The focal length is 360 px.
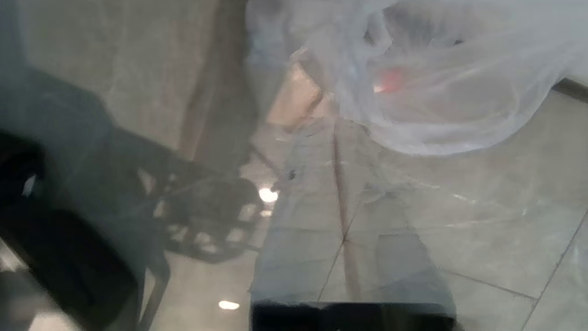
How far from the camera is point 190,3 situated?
53.7 cm

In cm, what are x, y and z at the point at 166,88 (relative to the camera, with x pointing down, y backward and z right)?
(-12.0, -56.7, -19.9)

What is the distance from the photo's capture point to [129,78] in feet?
1.841

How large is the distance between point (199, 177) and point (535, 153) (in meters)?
0.596

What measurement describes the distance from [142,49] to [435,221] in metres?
0.571

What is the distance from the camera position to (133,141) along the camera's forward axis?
23.15 inches

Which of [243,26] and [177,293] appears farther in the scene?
[177,293]

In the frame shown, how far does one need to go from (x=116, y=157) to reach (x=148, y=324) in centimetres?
32.0

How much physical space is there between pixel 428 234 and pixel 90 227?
1.904 feet

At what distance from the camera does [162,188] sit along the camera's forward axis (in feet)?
2.075

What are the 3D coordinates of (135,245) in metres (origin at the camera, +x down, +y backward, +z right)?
(0.138, -0.645, -0.276)

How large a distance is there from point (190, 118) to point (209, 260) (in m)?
0.258

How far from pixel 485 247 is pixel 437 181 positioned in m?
0.161

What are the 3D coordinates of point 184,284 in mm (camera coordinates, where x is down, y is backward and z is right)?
(215, -673, -198)

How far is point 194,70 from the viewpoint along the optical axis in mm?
563

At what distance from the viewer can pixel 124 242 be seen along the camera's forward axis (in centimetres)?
64.2

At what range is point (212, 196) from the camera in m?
0.641

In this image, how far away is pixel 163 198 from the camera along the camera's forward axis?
0.637 metres

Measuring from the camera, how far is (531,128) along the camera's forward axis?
0.631 metres
